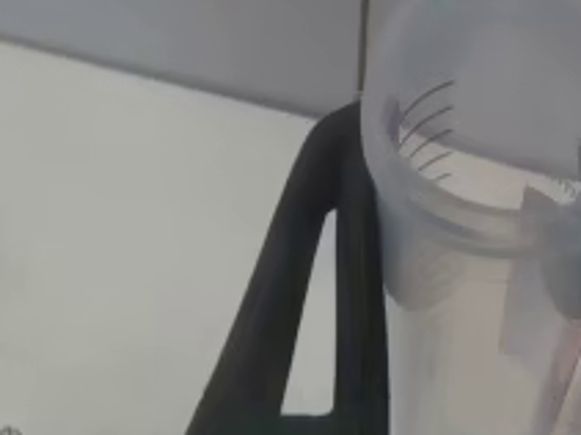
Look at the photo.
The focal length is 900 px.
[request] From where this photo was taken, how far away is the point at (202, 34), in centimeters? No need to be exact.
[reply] Looking through the camera, the point at (202, 34) is about 43 cm away.
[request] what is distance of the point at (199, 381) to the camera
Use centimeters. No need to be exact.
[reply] Relative to the camera, the point at (199, 381) sits at a depth of 37 cm.
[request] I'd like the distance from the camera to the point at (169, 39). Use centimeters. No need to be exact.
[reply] The scene depth at the point at (169, 39) is 44 cm.
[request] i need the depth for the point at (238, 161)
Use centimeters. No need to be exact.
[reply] The distance from the camera to the point at (238, 161) is 43 cm.
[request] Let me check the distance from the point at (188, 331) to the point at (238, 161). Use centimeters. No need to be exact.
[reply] In the real scene, the point at (188, 331) and the point at (238, 161) are separated by 9 cm, point to point.
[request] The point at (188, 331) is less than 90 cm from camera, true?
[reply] Yes
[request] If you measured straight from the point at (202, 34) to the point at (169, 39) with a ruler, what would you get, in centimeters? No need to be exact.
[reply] The vector from the point at (202, 34) to the point at (169, 39) has a length of 2 cm.
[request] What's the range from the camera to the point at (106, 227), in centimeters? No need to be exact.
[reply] In camera coordinates, the point at (106, 227) has a depth of 41 cm.
